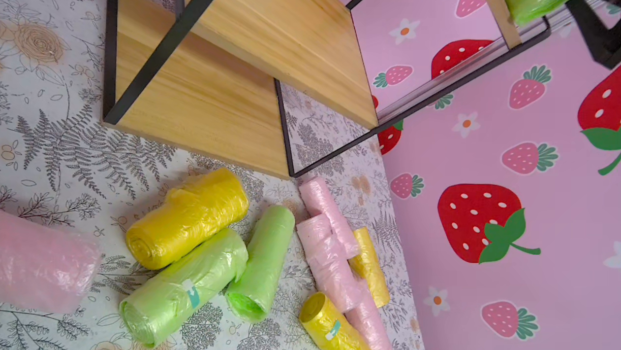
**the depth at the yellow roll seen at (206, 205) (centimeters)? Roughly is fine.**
Looks like 37 centimeters.

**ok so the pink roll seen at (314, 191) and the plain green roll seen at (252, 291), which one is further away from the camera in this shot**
My answer is the pink roll.

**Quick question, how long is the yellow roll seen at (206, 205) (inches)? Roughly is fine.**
close to 6 inches

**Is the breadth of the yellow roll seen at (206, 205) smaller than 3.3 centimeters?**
No

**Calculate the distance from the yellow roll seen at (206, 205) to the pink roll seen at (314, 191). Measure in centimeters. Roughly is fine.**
Best guess: 21 centimeters.

